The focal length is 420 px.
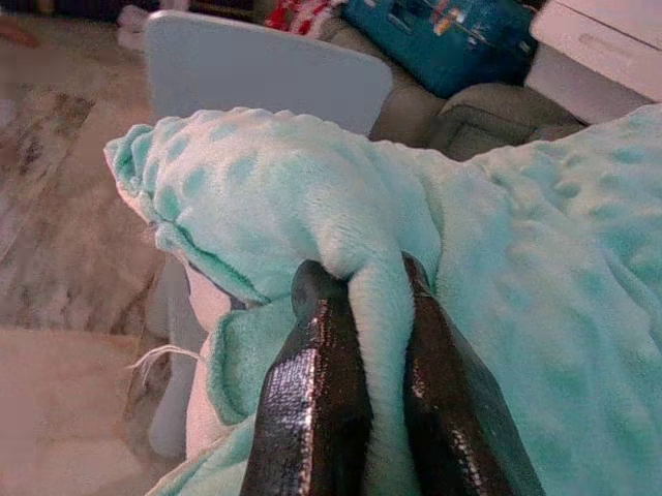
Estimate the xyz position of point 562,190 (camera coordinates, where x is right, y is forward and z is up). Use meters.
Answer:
(0.082, 0.149, 0.021)

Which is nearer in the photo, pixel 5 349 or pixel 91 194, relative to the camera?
pixel 5 349

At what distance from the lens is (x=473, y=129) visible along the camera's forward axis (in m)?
1.058

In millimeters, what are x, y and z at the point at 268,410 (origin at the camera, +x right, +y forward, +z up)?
(-10, 62, -24)

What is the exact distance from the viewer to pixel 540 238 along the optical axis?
0.415 ft

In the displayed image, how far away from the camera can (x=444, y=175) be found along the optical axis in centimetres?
13.2

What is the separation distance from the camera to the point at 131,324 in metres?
0.933

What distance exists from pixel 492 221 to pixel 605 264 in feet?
0.114

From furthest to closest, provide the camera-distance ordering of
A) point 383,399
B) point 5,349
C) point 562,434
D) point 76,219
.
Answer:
point 76,219
point 5,349
point 562,434
point 383,399

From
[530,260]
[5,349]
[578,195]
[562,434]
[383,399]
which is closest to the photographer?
[383,399]

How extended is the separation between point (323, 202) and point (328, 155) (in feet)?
0.059

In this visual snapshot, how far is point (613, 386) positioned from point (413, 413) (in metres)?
0.068

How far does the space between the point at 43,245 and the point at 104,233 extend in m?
0.134

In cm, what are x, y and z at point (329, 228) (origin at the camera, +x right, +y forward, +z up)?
(-0.1, 7.9, 0.4)

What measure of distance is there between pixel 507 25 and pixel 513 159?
3.437 feet

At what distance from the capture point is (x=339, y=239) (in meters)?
0.076

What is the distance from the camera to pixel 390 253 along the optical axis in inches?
2.97

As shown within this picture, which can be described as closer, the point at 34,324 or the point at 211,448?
the point at 211,448

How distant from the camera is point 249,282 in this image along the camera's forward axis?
4.50 inches

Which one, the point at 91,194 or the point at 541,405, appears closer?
the point at 541,405

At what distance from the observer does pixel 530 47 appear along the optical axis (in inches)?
42.85

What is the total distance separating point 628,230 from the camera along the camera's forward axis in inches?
5.16
